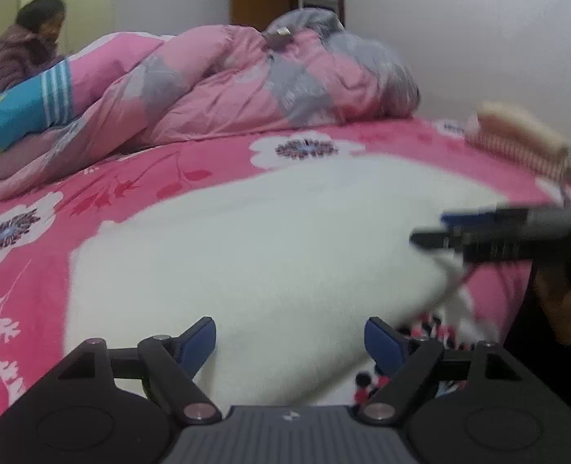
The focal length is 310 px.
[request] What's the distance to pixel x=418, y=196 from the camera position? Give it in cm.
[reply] 31.3 centimeters
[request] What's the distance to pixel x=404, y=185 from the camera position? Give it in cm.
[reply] 33.6 centimeters
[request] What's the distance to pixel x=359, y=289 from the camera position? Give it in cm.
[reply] 19.4 centimeters
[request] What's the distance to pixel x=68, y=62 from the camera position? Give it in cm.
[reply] 52.3 centimeters
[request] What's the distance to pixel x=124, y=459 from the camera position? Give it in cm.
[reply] 3.8 centimeters
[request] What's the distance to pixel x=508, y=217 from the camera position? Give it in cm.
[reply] 22.9 centimeters
